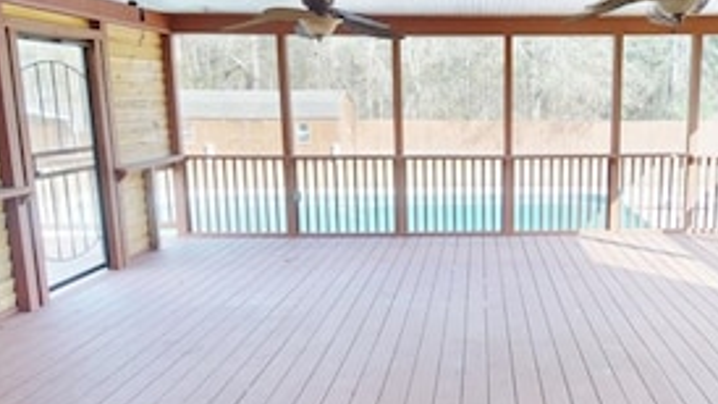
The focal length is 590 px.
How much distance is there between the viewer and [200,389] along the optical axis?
11.5 feet

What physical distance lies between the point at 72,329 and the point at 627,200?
547cm

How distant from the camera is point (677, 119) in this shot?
6.30 m

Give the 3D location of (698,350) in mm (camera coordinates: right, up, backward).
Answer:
(2120, -926, -3265)

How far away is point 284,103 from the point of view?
7.00m

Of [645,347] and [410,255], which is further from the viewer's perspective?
[410,255]

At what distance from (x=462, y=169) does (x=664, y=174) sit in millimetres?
2398

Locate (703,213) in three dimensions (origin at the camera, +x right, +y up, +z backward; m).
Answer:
(4.11, -0.14, -6.21)

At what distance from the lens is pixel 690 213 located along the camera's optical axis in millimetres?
6209

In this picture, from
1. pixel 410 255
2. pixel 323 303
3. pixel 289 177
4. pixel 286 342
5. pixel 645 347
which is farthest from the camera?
pixel 289 177

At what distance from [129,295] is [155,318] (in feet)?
2.56

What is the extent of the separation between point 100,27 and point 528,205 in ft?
15.5

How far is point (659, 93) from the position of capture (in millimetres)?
6369

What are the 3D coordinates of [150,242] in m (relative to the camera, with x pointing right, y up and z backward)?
(-2.05, -0.43, -7.00)

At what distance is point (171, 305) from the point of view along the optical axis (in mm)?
5065

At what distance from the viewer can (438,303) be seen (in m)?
4.53

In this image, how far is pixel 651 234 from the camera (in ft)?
20.0

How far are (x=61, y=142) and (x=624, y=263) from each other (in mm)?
5127

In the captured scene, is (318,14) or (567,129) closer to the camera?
(318,14)

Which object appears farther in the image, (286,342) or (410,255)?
(410,255)

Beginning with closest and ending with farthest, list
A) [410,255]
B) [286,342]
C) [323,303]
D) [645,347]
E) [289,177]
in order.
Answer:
[645,347] → [286,342] → [323,303] → [410,255] → [289,177]

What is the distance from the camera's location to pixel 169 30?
705 centimetres

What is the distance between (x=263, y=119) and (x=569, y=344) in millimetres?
5069
